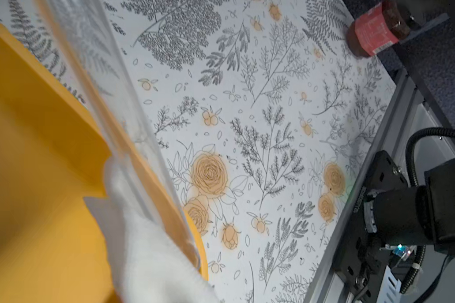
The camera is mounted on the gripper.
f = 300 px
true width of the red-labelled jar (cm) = 5.5
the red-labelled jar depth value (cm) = 40.6
